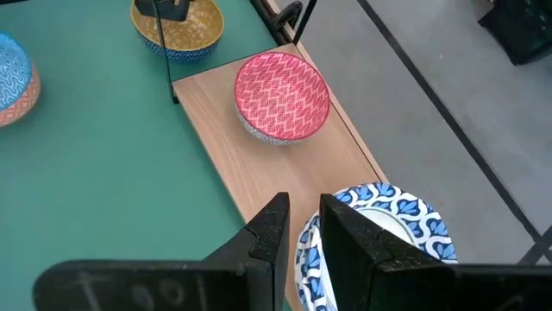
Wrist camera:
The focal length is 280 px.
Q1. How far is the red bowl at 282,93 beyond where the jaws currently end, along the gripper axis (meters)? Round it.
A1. 0.29

